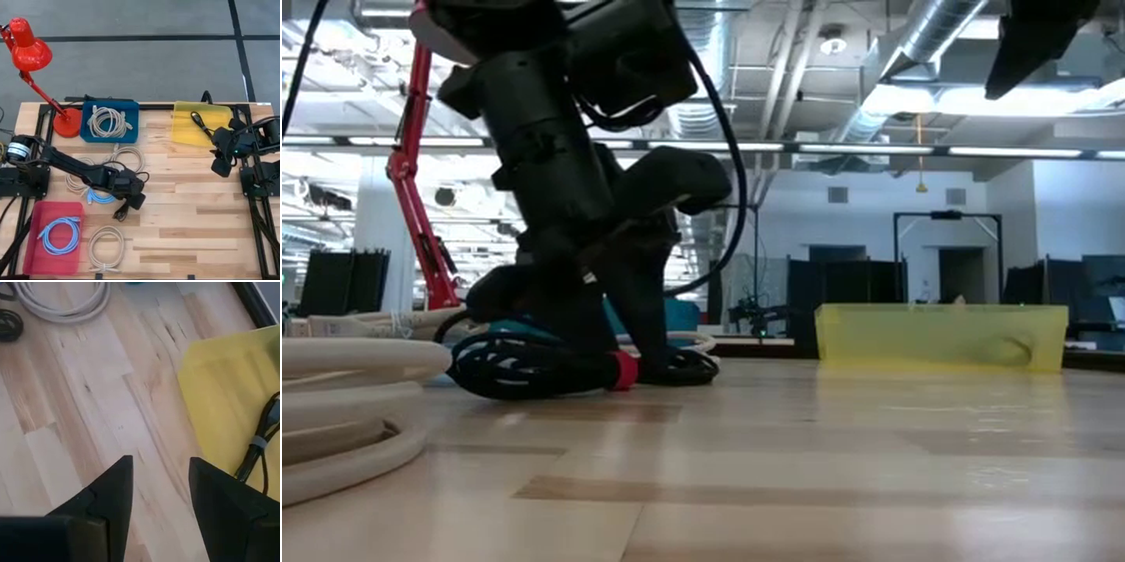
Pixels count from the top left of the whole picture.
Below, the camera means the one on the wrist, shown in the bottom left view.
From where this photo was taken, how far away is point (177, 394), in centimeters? approximately 38.0 cm
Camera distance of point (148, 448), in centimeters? approximately 35.6 cm
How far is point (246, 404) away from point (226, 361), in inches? approximately 2.9 in
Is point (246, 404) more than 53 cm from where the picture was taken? no
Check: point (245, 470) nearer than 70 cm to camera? yes
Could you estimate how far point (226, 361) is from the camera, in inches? approximately 15.5 in
